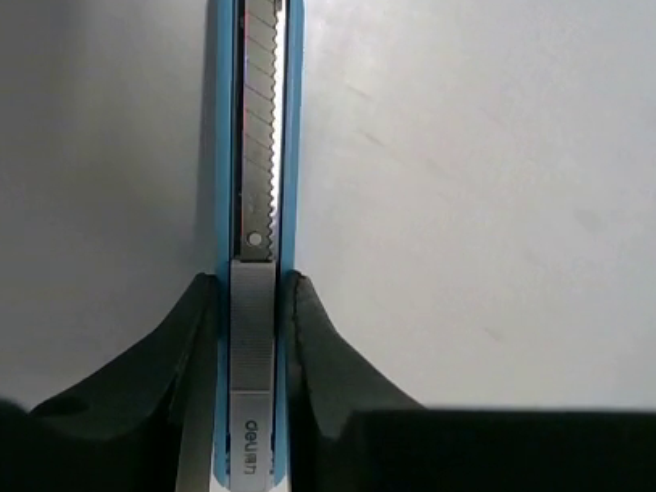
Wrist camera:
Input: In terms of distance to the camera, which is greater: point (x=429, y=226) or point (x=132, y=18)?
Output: point (x=429, y=226)
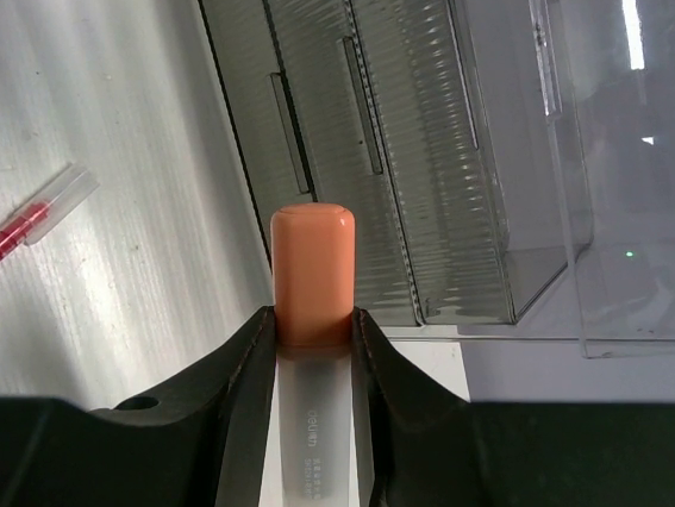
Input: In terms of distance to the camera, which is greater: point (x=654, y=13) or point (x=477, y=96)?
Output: point (x=654, y=13)
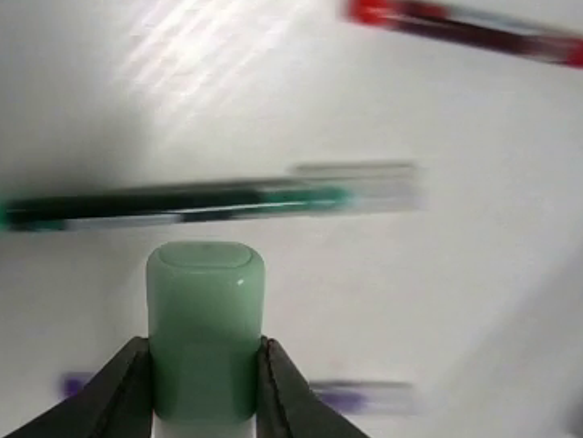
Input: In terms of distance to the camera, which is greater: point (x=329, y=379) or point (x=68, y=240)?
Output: point (x=329, y=379)
